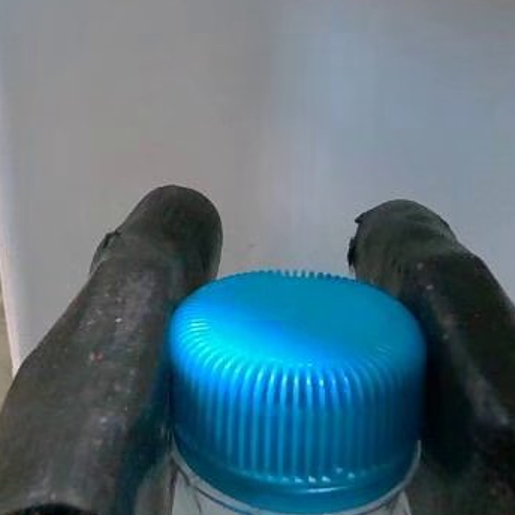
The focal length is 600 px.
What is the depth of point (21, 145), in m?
0.120
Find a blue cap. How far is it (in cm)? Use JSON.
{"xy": [300, 366], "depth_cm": 5.9}
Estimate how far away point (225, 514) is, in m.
0.061
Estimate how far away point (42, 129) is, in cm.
12.0
